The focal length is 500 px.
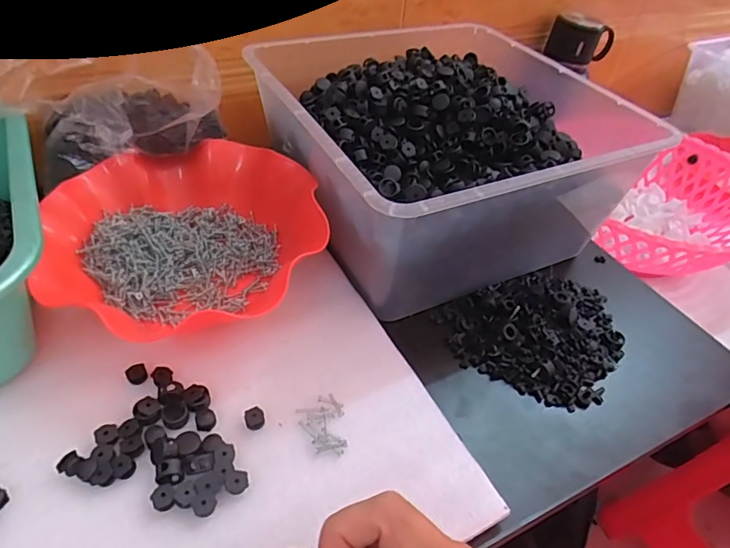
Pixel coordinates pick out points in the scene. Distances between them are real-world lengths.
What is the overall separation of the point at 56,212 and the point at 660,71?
3.245 feet

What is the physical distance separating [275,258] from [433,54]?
31.9 centimetres

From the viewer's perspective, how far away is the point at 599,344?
1.391ft

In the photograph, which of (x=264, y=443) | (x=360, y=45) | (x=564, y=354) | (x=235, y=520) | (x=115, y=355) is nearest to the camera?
(x=235, y=520)

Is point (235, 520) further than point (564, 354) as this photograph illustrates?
No

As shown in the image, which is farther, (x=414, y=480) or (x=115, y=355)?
(x=115, y=355)

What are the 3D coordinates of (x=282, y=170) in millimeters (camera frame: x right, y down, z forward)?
(-75, -95, 462)

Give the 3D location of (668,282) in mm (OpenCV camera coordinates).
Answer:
(390, 11, 646)

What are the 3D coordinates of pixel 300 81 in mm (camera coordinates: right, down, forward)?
(-68, -200, 524)

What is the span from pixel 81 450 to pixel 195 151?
27.9 centimetres

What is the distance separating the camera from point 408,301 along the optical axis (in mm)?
424

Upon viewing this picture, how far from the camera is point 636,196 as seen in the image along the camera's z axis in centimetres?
70.6

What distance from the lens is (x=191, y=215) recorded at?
474mm

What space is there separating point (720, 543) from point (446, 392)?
1.214m

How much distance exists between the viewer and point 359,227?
381 millimetres

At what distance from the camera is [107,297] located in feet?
1.281

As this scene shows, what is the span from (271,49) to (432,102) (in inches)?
6.54

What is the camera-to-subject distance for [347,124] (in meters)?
0.456

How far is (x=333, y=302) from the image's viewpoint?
0.426 metres

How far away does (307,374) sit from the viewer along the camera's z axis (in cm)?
37.7

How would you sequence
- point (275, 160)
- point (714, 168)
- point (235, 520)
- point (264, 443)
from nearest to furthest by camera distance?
point (235, 520)
point (264, 443)
point (275, 160)
point (714, 168)

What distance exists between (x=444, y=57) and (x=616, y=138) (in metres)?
0.217

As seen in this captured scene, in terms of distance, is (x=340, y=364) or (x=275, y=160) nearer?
(x=340, y=364)
